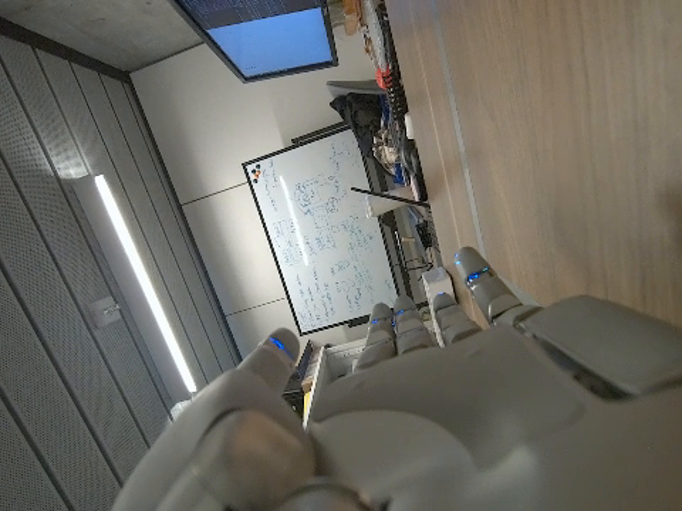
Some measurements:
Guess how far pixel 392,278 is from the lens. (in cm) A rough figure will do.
218 cm.

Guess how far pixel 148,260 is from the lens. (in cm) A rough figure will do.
202 cm.

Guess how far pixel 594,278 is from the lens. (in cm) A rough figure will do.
17 cm.

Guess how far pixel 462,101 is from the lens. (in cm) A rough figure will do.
30 cm.

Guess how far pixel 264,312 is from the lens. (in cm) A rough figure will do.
259 cm.

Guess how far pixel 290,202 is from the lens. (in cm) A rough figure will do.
216 cm.

